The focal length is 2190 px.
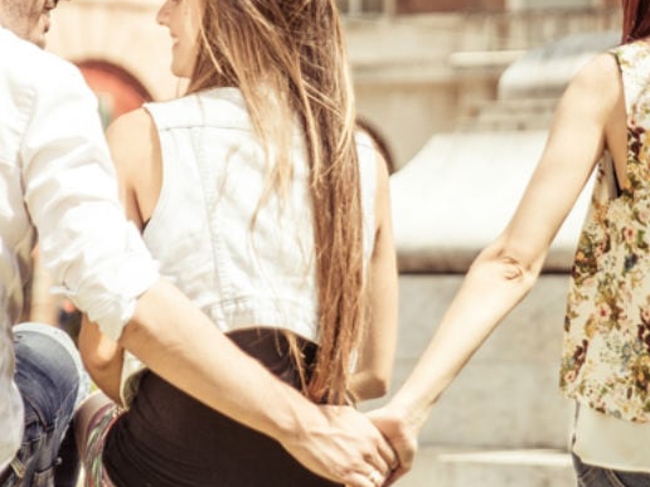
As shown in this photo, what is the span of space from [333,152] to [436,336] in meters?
0.35

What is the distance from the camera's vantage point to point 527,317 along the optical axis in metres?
6.52

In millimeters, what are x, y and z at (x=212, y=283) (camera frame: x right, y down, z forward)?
(-173, 62, 3365)

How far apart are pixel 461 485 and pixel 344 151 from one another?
3.10m

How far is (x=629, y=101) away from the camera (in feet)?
11.5

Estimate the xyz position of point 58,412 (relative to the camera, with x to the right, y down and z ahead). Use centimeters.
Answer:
(-43, 27, 357)

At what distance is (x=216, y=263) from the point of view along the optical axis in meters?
3.37

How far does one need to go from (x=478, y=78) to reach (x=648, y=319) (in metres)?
29.2

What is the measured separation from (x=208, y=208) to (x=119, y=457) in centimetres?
41

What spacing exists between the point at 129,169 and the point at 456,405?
3301mm

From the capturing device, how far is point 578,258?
12.0 feet

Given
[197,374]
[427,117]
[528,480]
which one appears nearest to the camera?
[197,374]

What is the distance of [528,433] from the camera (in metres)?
6.52

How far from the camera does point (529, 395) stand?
6.50 metres

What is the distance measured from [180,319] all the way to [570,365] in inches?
30.0

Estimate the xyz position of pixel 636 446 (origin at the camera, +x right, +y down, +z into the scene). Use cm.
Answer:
(49, 32, 343)

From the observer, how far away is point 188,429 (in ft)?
10.8

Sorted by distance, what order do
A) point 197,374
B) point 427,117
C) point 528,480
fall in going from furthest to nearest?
1. point 427,117
2. point 528,480
3. point 197,374

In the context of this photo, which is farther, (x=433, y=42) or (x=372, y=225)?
(x=433, y=42)

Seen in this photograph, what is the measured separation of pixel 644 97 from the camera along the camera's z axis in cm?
349

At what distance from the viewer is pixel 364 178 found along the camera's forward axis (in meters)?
3.52

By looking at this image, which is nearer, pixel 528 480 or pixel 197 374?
pixel 197 374
